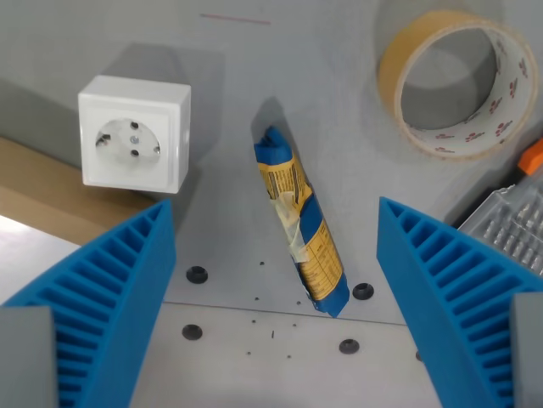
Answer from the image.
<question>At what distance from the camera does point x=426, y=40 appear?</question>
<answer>30.1 cm.</answer>
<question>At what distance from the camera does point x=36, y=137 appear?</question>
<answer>36.6 cm.</answer>
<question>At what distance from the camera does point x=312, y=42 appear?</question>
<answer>33.9 cm.</answer>
